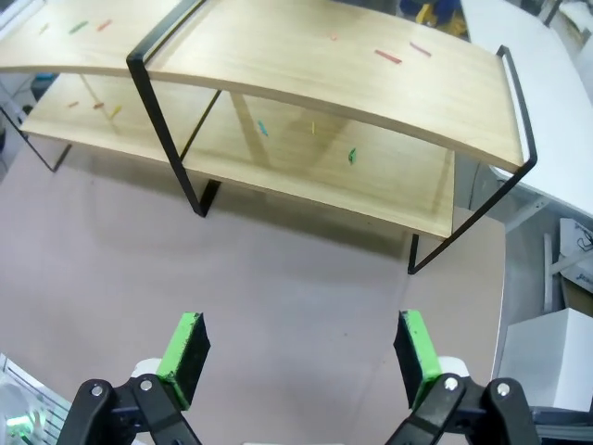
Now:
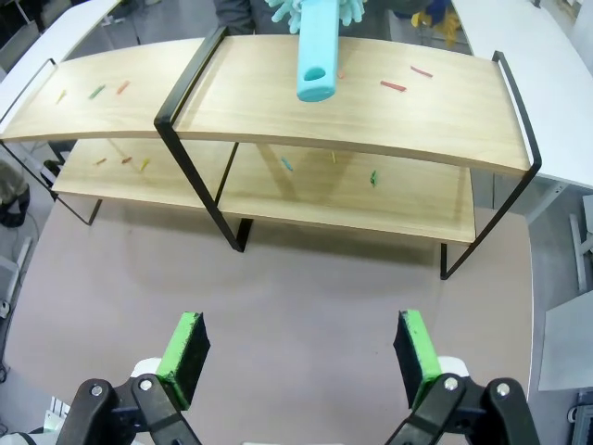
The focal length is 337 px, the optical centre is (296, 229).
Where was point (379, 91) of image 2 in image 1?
[373, 59]
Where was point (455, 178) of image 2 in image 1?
[438, 169]
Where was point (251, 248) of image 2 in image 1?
[215, 215]
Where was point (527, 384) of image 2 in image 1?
hidden
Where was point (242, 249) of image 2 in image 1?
[204, 214]
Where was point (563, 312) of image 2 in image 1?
[525, 329]
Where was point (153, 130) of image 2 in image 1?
[125, 67]
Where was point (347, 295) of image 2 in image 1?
[308, 276]
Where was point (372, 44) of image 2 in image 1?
[373, 15]
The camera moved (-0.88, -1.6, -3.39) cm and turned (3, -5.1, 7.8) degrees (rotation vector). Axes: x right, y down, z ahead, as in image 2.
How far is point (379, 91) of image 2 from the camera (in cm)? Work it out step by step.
Same point in image 1: (373, 59)
Lens distortion: too large to triangulate
Depth ≈ 34.8 cm
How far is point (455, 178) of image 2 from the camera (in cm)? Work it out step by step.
Same point in image 1: (438, 169)
Lens distortion: too large to triangulate
Depth ≈ 49.4 cm
